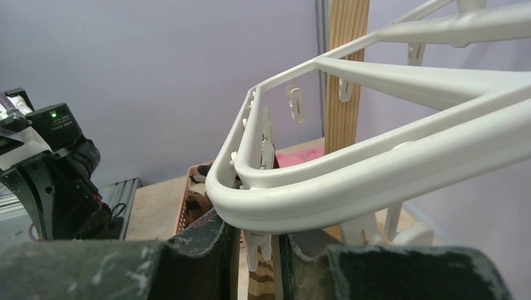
* **L/R of the white clip at x=344, y=92 w.r.t. gripper:** right
* **the wooden post at x=336, y=134 offset from the jaw tips along pointing direction:** 228 mm
* **the wooden post at x=336, y=134 side relative to gripper (left/right):** right
